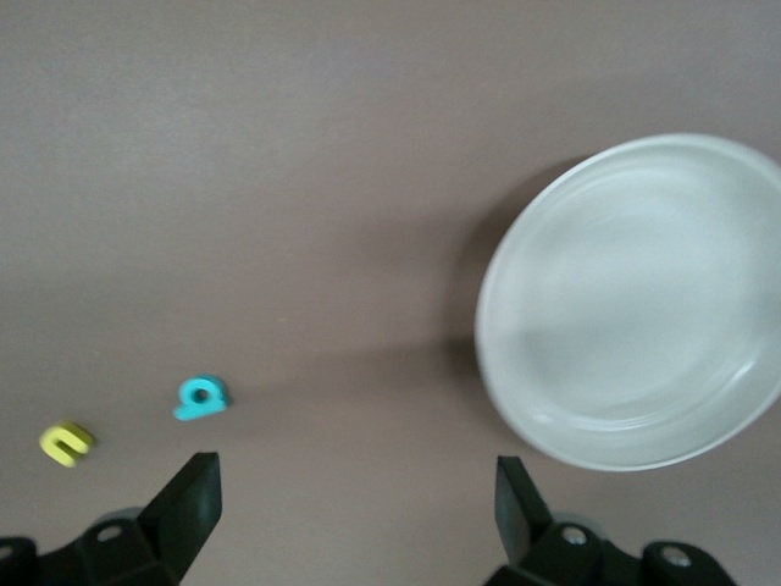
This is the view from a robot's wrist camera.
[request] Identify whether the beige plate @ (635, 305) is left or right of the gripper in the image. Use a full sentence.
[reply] The beige plate @ (635, 305) lies to the gripper's right.
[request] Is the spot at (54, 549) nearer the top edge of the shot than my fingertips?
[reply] No.
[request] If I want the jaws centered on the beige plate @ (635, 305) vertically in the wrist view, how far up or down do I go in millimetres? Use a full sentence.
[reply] From the hand camera's perspective, the beige plate @ (635, 305) is offset from the gripper centerline by 39 millimetres up.
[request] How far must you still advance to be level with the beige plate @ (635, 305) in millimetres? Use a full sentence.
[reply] The forward offset of the beige plate @ (635, 305) from the gripper's fingertips along the gripper's pointing direction is 124 millimetres.
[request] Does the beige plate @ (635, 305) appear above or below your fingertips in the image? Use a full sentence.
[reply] The beige plate @ (635, 305) appears above the fingertips in the image.
